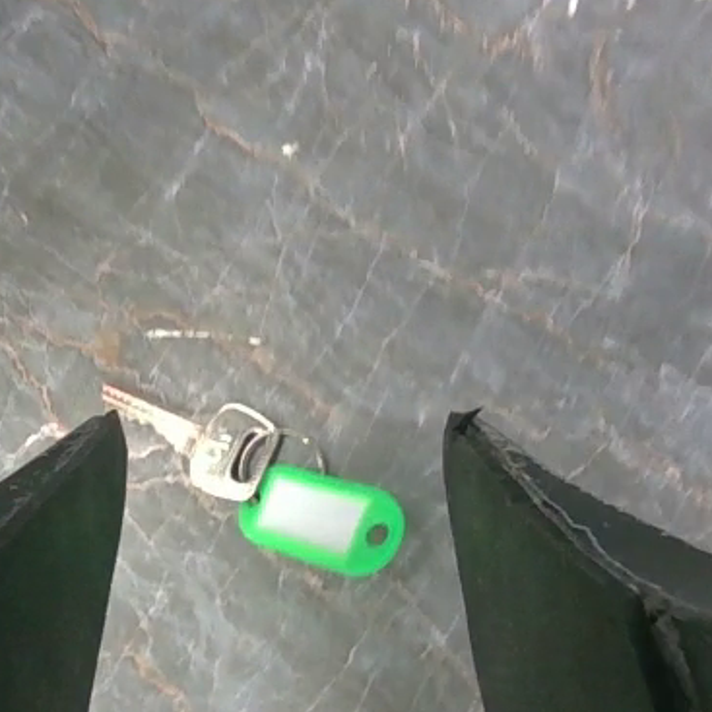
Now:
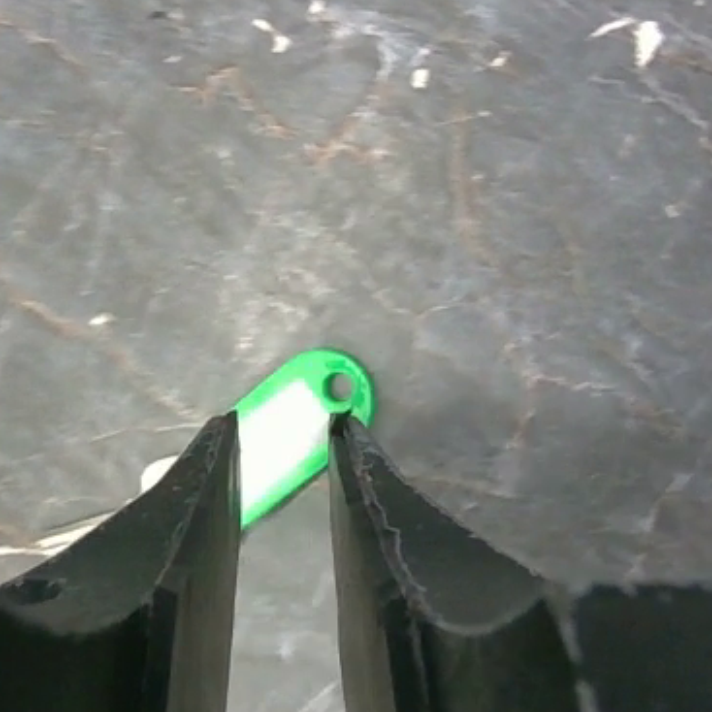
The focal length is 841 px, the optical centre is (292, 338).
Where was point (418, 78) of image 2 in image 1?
[572, 4]
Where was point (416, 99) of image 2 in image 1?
[569, 18]
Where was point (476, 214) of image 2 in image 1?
[607, 98]
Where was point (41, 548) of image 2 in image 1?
[200, 331]
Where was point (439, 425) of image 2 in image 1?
[567, 243]
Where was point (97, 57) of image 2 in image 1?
out of view
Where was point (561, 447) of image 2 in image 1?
[659, 263]
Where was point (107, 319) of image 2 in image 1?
[296, 147]
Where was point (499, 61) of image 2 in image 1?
out of view
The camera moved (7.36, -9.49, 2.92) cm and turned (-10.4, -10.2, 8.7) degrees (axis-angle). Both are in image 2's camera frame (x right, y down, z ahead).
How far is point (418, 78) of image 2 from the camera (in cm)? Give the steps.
Same point in image 1: (572, 4)
Lens distortion: small
Without the rotation = (572, 4) rotated by (10.4, 10.2, -8.7) degrees = (713, -286)
Parallax in y = -286 − 78 = -364 px
Pixels from centre = -286 − 338 = -624 px
Depth = (focal length × move down − pixels from centre × move ahead) ÷ parallax = (841 × (-9.49) − (-624) × 2.92) ÷ (-364) = (-7981.09 − (-1822.08)) ÷ (-364) = -6159.01 ÷ (-364) = 16.9 cm
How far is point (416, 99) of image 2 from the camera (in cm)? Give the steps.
Same point in image 1: (569, 18)
Lens distortion: small
Without the rotation = (569, 18) rotated by (10.4, 10.2, -8.7) degrees = (710, -267)
Parallax in y = -267 − 99 = -366 px
Pixels from centre = -267 − 338 = -605 px
Depth = (focal length × move down − pixels from centre × move ahead) ÷ parallax = (841 × (-9.49) − (-605) × 2.92) ÷ (-366) = (-7981.09 − (-1766.6)) ÷ (-366) = -6214.49 ÷ (-366) = 17.0 cm
